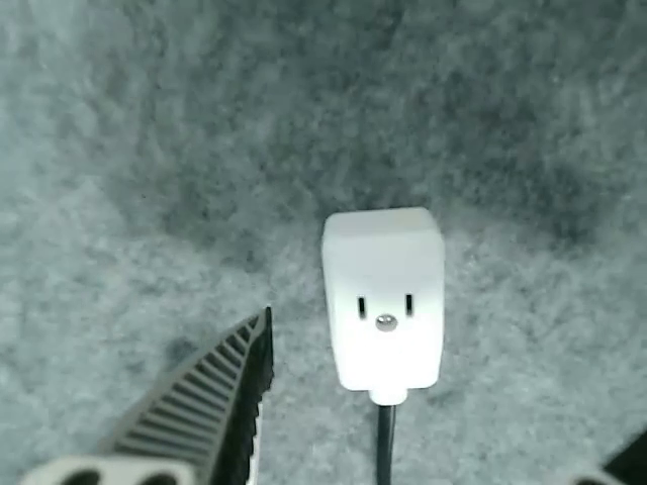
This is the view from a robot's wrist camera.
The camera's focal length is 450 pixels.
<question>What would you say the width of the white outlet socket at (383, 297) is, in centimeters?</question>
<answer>3.0cm.</answer>
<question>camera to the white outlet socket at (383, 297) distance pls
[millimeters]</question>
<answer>119mm.</answer>
